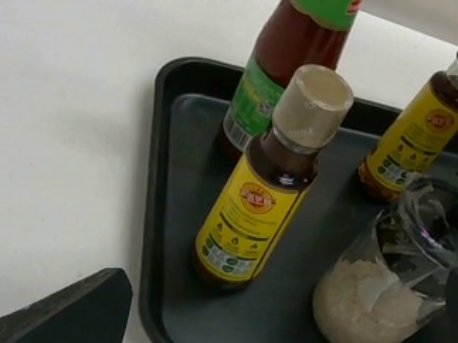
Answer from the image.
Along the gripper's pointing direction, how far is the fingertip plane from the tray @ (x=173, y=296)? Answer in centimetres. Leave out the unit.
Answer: 8.7
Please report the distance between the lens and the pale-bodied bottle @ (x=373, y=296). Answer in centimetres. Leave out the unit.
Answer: 30.5
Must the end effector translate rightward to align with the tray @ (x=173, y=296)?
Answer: no
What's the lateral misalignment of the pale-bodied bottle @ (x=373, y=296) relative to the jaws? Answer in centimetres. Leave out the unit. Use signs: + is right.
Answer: 4.4
